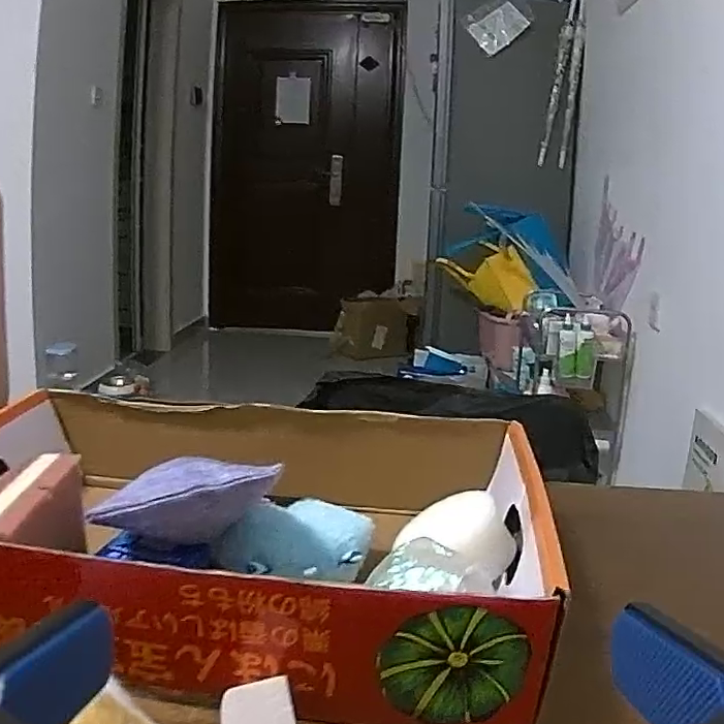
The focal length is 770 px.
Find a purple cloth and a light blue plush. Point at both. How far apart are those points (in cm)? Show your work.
Purple cloth: at (187, 500), depth ≈ 35.3 cm
Light blue plush: at (319, 541), depth ≈ 39.4 cm
Offset in the image plane ≈ 6.5 cm
Depth offset = 39.4 - 35.3 = 4.1 cm
Straight-line distance = sqrt(offset in the image plane^2 + depth offset^2) = sqrt(6.5^2 + 4.1^2) = 7.7 cm
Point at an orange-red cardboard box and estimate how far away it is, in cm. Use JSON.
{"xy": [359, 654], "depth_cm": 29.0}
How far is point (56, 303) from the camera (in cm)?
287.3
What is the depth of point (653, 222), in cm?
178.2
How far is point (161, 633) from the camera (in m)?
0.296
